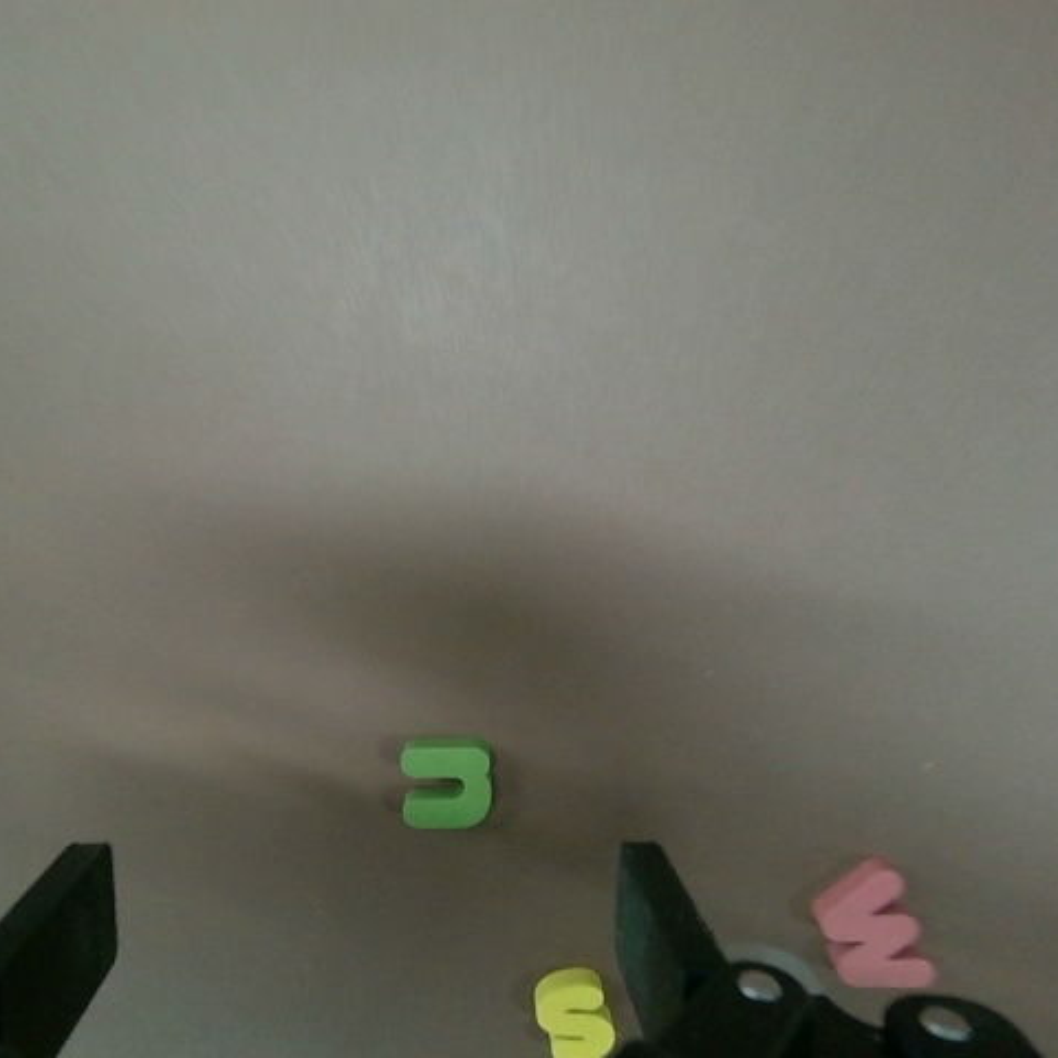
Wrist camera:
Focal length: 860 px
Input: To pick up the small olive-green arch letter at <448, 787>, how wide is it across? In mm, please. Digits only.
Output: 24
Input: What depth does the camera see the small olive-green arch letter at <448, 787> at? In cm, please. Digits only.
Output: 23.7
